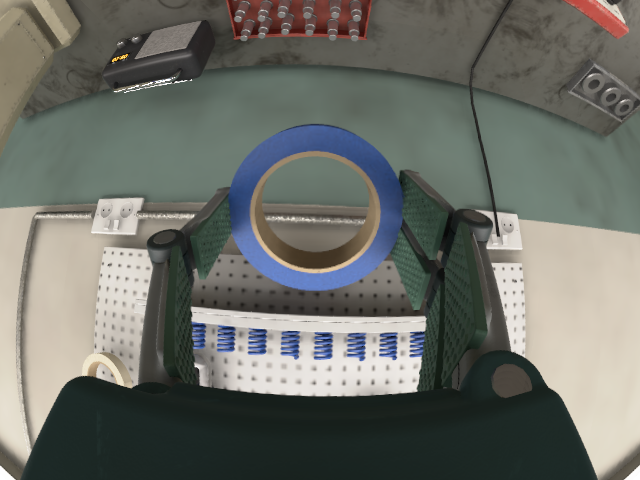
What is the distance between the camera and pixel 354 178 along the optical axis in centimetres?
56.3

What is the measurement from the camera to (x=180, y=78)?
19.27 inches

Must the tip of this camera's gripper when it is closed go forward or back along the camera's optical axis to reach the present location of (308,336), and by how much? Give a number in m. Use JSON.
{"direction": "forward", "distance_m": 0.280}

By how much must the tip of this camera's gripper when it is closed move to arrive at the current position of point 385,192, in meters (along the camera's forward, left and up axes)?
(-0.007, -0.043, 0.015)

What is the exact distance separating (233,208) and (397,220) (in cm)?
10.5

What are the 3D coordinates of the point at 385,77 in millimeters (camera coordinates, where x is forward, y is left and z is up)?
(650, -174, 431)

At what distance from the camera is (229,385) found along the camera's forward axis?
0.427 meters

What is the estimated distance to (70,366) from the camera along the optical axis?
0.429 m

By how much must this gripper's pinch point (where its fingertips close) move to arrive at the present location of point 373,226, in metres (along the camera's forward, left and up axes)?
(0.004, -0.037, -0.005)

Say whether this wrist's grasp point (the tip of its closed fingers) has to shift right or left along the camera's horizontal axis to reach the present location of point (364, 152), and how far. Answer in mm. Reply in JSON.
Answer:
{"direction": "right", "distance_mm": 29}

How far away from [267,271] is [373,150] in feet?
0.348

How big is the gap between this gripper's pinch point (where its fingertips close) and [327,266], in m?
0.037

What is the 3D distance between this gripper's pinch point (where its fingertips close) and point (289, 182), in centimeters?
39.9

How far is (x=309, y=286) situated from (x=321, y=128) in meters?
0.107

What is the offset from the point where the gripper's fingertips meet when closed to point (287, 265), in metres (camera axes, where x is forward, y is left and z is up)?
(0.015, 0.019, -0.031)

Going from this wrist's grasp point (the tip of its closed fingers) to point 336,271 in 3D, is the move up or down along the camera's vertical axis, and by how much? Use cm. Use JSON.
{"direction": "down", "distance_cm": 3.5}

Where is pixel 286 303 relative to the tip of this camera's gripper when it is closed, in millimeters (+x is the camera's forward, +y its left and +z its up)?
(294, 54, -121)

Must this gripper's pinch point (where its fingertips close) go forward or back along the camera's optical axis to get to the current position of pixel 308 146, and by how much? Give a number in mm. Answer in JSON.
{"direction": "back", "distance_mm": 20}

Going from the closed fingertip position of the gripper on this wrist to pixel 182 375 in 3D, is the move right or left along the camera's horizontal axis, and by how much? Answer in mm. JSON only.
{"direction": "left", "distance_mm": 37}

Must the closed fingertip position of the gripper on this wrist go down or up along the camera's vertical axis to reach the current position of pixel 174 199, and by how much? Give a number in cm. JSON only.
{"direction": "up", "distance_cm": 7.3}
